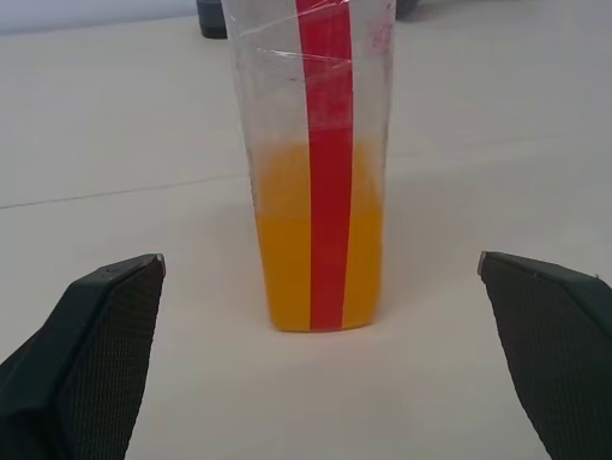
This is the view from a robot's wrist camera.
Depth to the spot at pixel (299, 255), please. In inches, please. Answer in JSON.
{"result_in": 6}
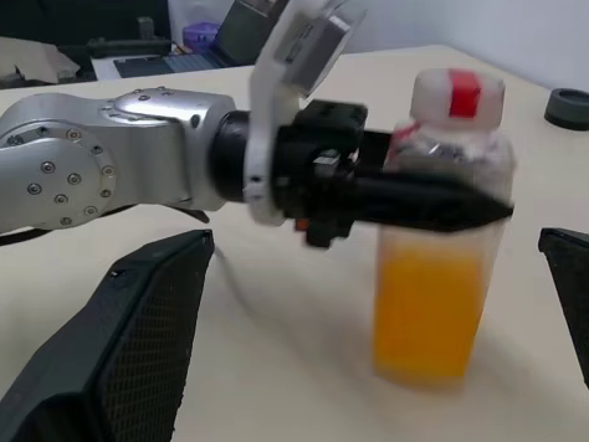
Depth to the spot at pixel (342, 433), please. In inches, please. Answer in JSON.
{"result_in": 10}
